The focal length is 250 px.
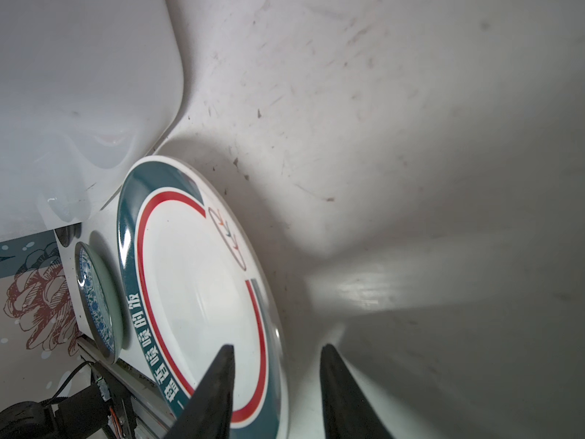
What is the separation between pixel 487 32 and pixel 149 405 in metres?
0.40

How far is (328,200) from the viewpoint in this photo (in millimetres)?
89

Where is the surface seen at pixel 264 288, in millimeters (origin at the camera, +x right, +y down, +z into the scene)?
(-11, 25, 98)

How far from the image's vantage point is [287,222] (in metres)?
0.10

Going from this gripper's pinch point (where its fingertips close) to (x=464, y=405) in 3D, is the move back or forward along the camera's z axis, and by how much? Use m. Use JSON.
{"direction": "back", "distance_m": 0.018}

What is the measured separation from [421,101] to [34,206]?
23.7 centimetres

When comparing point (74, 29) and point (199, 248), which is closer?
point (74, 29)

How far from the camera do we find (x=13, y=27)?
2.67 inches

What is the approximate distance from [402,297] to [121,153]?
16.0cm

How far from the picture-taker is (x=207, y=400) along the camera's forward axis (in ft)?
0.22

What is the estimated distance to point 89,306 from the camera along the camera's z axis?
0.35 metres

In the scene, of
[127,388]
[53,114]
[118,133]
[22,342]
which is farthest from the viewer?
[22,342]

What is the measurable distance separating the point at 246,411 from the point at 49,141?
0.16m

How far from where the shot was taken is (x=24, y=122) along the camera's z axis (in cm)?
8.5

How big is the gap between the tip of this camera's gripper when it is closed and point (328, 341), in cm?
2.3

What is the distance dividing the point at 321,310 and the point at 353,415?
40 millimetres

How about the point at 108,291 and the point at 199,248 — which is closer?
the point at 199,248

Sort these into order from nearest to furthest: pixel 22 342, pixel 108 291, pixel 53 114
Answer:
1. pixel 53 114
2. pixel 108 291
3. pixel 22 342

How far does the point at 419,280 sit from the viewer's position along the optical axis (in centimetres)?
7.8

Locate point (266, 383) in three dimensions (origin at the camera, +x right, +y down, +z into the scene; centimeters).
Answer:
(-1.3, 7.3, 11.8)

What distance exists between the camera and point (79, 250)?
0.32m

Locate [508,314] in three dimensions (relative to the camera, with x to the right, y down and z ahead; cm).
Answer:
(5.4, 2.2, 6.6)

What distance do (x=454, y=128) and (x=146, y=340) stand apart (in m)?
0.25

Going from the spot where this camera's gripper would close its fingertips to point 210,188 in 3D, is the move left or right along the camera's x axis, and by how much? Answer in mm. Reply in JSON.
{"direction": "left", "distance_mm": 26}

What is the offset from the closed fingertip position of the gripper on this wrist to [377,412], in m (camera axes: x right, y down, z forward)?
(0.039, 0.019, 0.001)

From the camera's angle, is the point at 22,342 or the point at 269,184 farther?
the point at 22,342

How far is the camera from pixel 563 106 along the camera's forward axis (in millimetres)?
53
